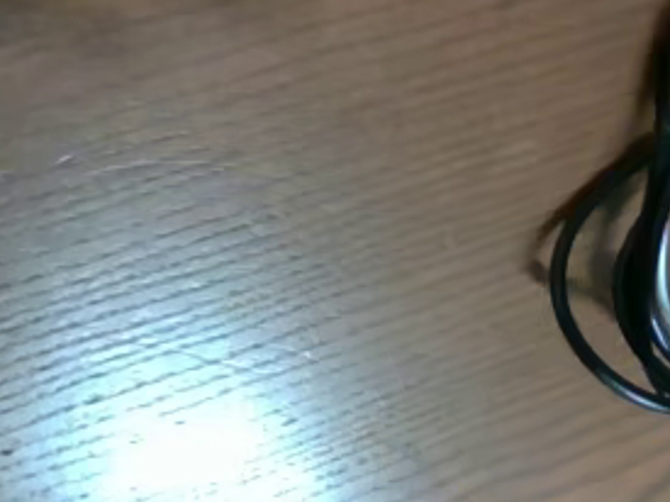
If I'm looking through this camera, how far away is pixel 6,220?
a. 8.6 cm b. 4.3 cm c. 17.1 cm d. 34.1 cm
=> c.
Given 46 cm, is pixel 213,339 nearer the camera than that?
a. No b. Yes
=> b.
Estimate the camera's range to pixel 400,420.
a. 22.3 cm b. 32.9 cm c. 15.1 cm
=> a.
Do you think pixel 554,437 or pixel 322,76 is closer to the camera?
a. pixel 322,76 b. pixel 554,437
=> a.
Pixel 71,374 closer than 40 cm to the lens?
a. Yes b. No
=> a.
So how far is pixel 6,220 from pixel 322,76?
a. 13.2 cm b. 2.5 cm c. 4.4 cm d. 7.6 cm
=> d.
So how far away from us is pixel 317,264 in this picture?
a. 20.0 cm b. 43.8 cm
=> a.
